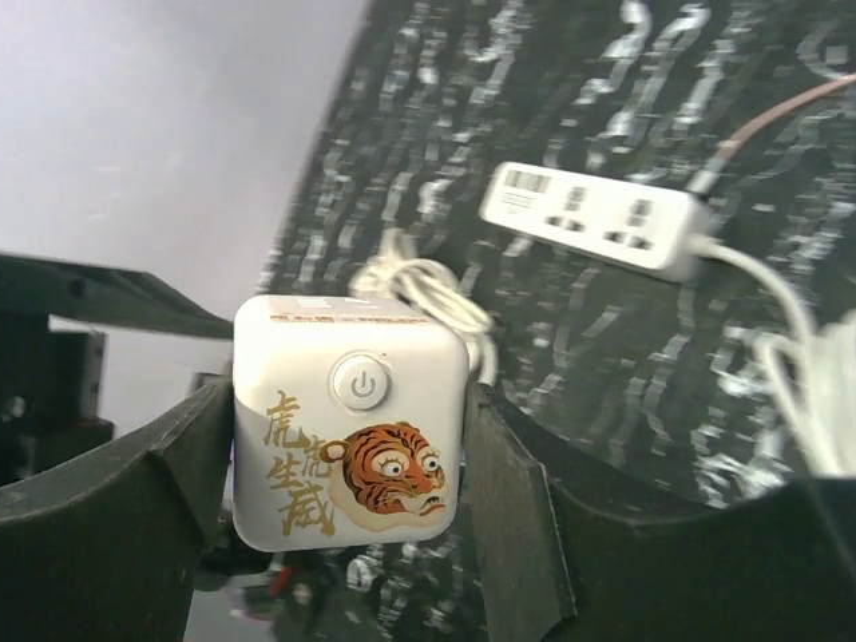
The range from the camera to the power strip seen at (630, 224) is 36.2 cm.
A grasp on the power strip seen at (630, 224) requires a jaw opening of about 5.1 cm.
